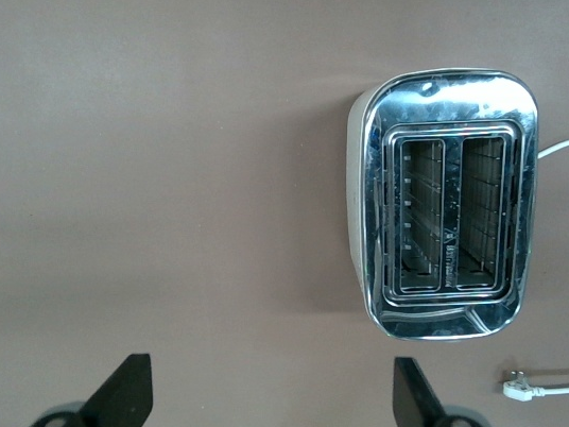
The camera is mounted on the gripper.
Q: How far is the toaster at pixel 449,215 from where the picture was taken?
A: 741 millimetres B: 1537 millimetres C: 357 millimetres
A: C: 357 millimetres
Q: Point 483,317 — depth?
A: 545 millimetres B: 376 millimetres C: 178 millimetres D: 259 millimetres
A: B: 376 millimetres
Q: Checking: how far is point 275,22 from my camera right now?
A: 723 millimetres B: 1051 millimetres C: 498 millimetres
A: C: 498 millimetres
